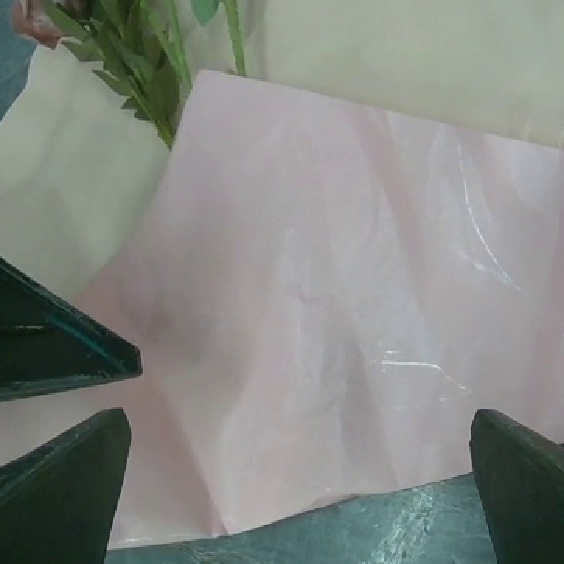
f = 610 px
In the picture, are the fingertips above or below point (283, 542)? Above.
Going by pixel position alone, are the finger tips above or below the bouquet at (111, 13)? Below.
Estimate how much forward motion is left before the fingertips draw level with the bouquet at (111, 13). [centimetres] 31 centimetres forward.
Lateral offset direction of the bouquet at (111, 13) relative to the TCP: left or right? left
